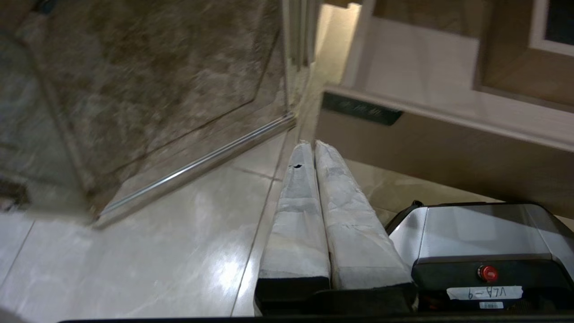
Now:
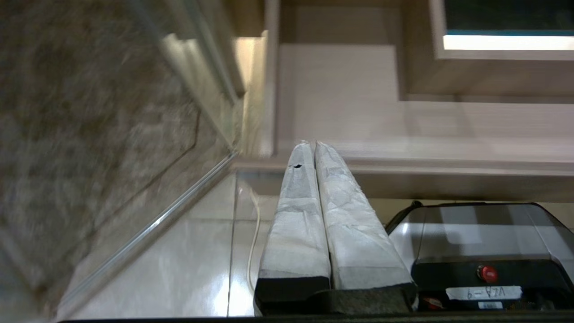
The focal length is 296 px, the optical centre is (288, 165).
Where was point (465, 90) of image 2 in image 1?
[544, 94]
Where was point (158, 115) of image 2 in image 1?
[226, 65]
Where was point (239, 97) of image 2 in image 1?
[306, 65]
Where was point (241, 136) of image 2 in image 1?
[300, 101]
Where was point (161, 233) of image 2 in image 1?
[204, 172]
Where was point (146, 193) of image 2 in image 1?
[199, 133]
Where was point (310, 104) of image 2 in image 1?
[382, 75]
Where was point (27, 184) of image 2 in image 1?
[97, 100]
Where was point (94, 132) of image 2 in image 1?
[165, 67]
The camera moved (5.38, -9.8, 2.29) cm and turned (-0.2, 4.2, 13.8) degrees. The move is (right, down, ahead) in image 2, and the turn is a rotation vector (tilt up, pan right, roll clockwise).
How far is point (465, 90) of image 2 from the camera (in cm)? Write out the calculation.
Same point in image 1: (544, 94)
Lens distortion: small
Without the rotation = (544, 94) rotated by (0.2, -4.2, -13.8) degrees = (486, 43)
Disparity in y = 43 - 90 = -47 px
Pixels from centre = 43 - 165 = -122 px
Depth = (focal length × move down - pixels from centre × move ahead) / disparity = (296 × (-9.8) - (-122) × 2.29) / (-47) = (-2900.8 - (-279.38)) / (-47) = -2621.42 / (-47) = 55.8 cm
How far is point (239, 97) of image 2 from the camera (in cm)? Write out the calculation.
Same point in image 1: (306, 65)
Lens distortion: small
Without the rotation = (306, 65) rotated by (0.2, -4.2, -13.8) degrees = (260, 65)
Disparity in y = 65 - 97 = -32 px
Pixels from centre = 65 - 165 = -100 px
Depth = (focal length × move down - pixels from centre × move ahead) / disparity = (296 × (-9.8) - (-100) × 2.29) / (-32) = (-2900.8 - (-229)) / (-32) = -2671.8 / (-32) = 83.5 cm
